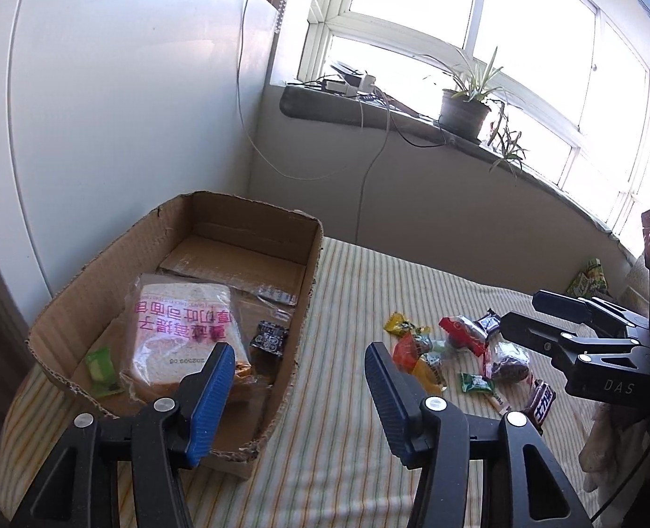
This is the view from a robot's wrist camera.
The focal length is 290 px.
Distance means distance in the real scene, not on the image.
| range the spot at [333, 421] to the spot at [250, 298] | 5.5 inches |
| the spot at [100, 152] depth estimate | 7.4 inches |
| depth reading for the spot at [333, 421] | 7.5 inches |
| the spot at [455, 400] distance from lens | 9.2 inches |
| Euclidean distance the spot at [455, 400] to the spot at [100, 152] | 15.9 inches |
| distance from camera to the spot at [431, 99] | 47.3 inches |
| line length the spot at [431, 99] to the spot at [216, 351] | 59.5 inches |
